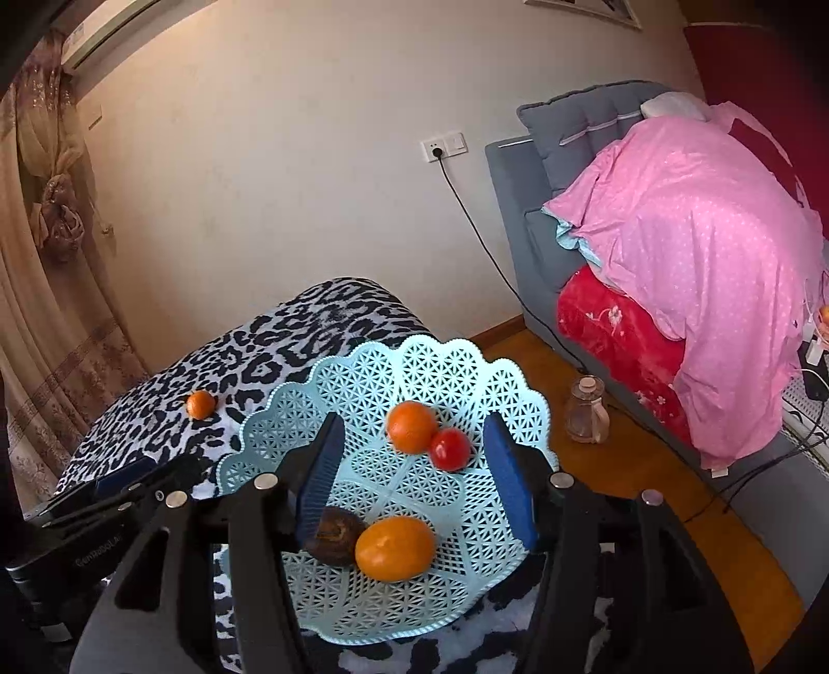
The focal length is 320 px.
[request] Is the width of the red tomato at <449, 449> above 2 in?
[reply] Nope
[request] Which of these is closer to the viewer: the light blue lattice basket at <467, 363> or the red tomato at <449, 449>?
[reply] The red tomato
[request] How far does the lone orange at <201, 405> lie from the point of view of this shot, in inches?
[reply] Approximately 13.0 in
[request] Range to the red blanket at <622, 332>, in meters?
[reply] Approximately 0.810 m
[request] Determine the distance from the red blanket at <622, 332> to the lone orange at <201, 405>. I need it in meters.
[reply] Approximately 1.026 m
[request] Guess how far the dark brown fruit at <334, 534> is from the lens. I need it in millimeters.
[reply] Approximately 160 mm
